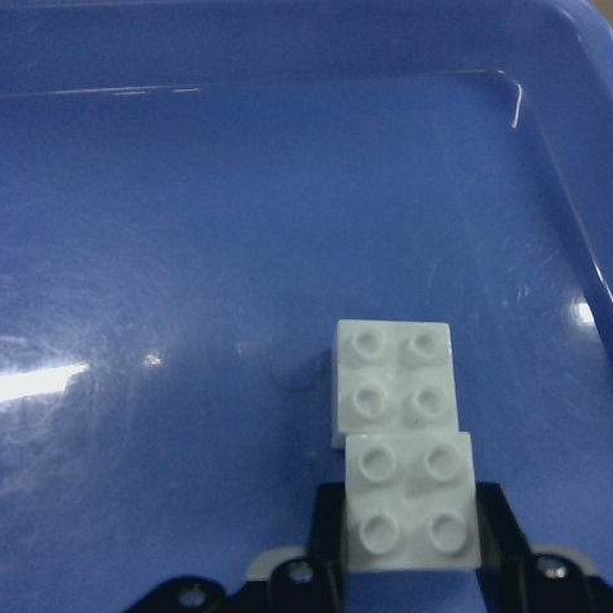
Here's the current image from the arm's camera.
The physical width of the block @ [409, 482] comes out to 3.1 cm.
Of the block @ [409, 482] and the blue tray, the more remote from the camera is the blue tray.
